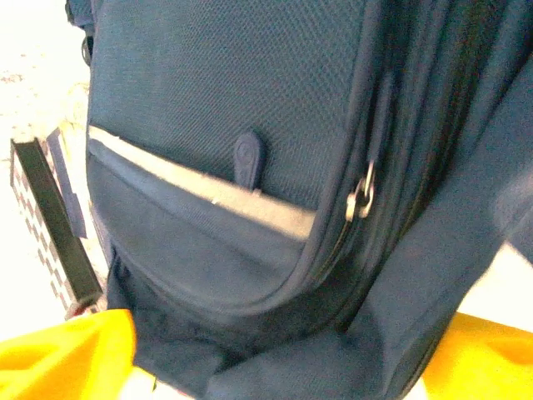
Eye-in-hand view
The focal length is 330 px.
1. gripper has to go right for the backpack at <310, 168>?
yes
2. If we only count the gripper's forward direction, how far is the backpack at <310, 168> from the fingertips? (Unit: centimeters) Number only.
2.0
